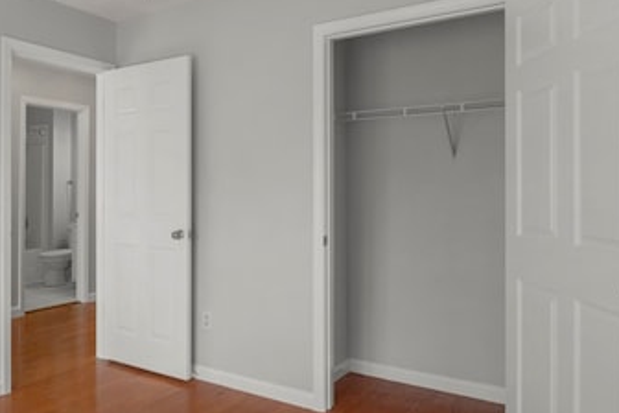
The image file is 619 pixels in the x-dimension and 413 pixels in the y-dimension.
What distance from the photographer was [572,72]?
2.20 m

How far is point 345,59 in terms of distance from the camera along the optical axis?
12.8 feet

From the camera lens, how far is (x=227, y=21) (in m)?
3.56

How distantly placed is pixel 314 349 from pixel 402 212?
3.60ft

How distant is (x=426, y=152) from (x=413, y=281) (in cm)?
82

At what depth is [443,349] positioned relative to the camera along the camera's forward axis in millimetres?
3702

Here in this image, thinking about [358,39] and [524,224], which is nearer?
[524,224]

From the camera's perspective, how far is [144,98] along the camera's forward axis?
373 centimetres

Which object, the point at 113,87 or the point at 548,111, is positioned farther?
the point at 113,87

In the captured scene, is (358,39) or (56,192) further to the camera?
(56,192)

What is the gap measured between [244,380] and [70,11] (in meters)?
2.68

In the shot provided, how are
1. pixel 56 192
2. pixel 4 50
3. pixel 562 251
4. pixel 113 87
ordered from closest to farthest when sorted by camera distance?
pixel 562 251, pixel 4 50, pixel 113 87, pixel 56 192

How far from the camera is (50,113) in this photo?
701 cm

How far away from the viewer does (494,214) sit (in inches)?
140

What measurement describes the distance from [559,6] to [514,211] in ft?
2.72

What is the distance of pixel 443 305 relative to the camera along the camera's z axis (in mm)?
3705

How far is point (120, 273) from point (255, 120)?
1477 millimetres

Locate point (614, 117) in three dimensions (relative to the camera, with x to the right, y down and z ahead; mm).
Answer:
(950, -286, 2002)

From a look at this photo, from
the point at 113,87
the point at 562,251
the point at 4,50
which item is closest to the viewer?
the point at 562,251

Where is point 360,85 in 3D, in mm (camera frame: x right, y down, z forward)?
(314, -807, 3895)

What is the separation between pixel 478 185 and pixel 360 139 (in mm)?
799

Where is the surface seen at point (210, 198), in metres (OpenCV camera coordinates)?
(-0.65, -0.05, 3.63)

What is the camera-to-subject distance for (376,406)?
3366 mm
